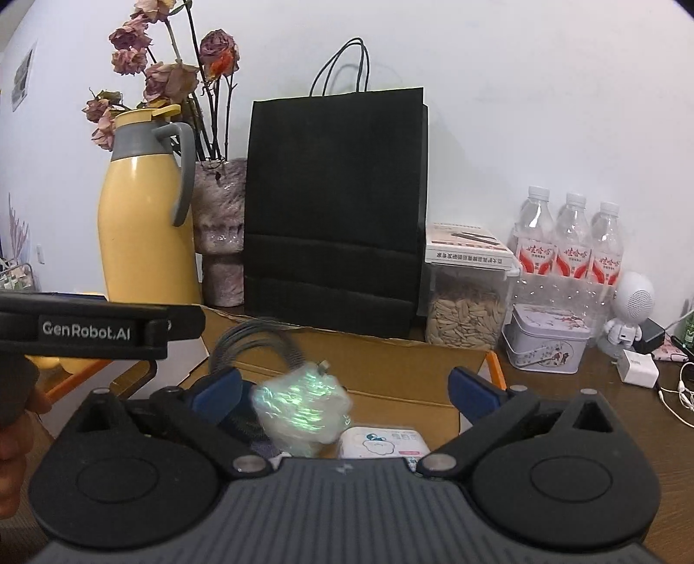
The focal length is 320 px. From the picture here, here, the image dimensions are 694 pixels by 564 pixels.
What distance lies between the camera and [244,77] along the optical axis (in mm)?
482

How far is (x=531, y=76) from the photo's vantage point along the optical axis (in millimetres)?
349

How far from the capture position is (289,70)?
18.03 inches

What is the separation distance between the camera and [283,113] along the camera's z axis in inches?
15.39

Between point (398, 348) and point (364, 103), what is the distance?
0.290 metres

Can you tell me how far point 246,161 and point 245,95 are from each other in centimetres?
17.1

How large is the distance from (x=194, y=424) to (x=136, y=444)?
17 mm

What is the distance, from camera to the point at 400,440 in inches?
7.93

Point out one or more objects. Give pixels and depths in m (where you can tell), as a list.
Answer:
- small packet (304, 412)
- cardboard box (391, 360): 0.295 m

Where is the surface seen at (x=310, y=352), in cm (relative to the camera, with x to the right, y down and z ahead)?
(-3.5, 6.2, 31.7)

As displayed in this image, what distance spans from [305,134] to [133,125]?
0.228 metres

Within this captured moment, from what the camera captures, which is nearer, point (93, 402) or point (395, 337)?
point (93, 402)

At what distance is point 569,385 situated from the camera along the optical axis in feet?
1.046

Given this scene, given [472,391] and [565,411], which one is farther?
[472,391]

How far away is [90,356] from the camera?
98 mm

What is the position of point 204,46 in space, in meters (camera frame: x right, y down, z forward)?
(-0.181, -0.310, 0.296)

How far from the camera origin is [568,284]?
38.6cm
